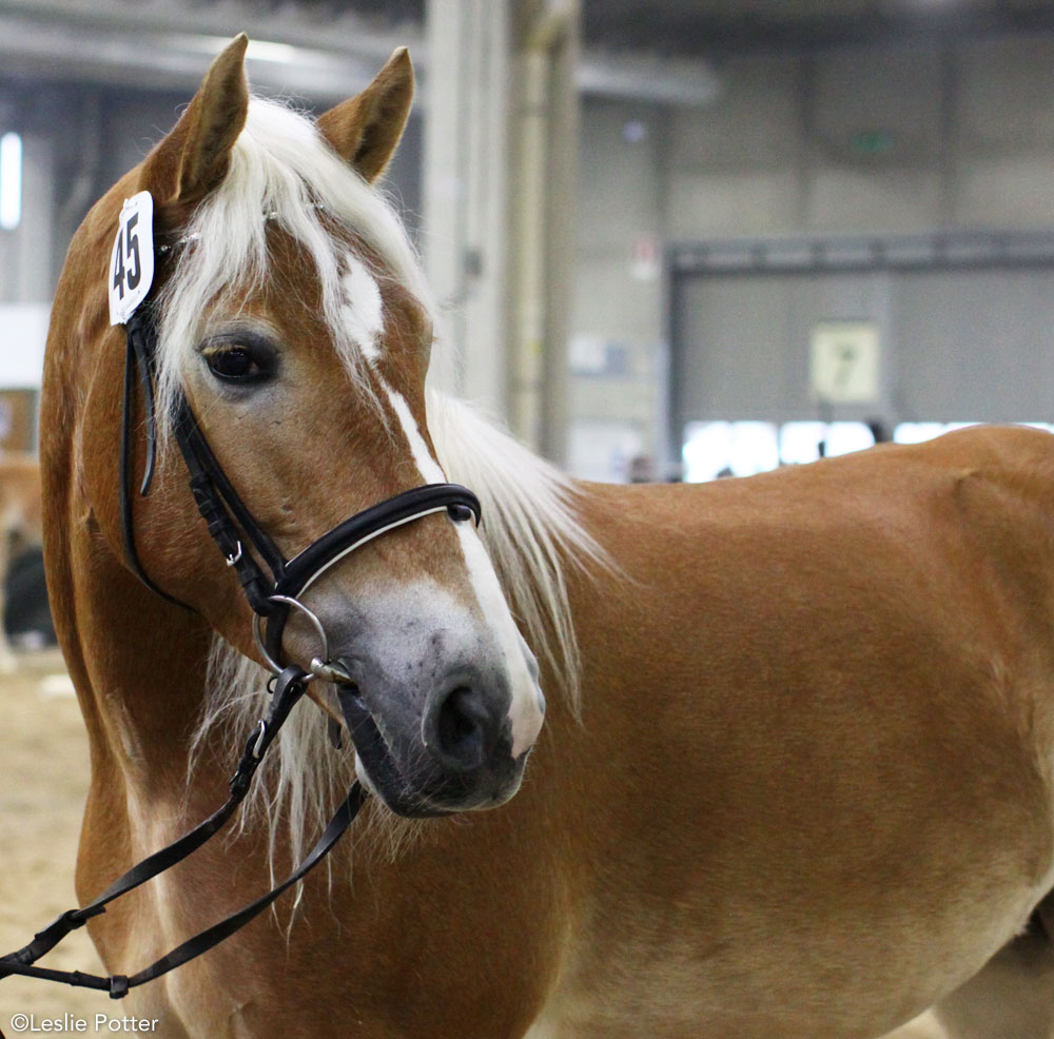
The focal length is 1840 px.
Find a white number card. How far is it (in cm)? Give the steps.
Pixel: (132, 257)
Edge pixels: (121, 324), (142, 191)
Size in the image = √((142 − 121)² + (324 − 191)²) = 135 px
Real size ≈ 9.5 cm
Depth = focal length × real size ÷ size in the image = 1840 × 9.5 ÷ 135 = 129.5 cm
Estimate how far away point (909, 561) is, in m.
1.706
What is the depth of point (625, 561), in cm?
157.5
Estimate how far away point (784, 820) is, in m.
1.548
